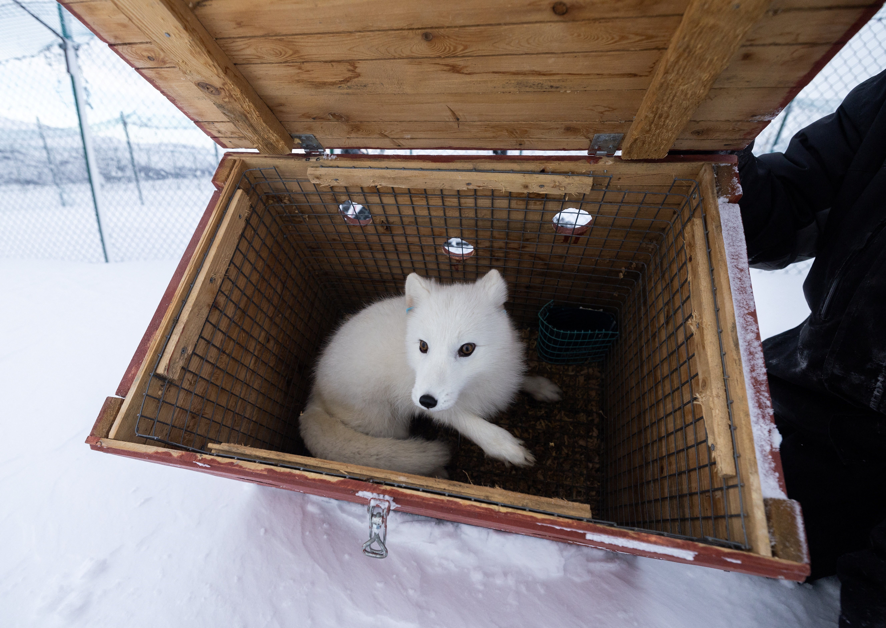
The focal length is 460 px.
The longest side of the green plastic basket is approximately 15.6 cm.
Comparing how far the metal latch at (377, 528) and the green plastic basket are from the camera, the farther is the green plastic basket.
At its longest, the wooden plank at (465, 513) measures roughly 71.2 cm.
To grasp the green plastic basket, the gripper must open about 11.0 cm.
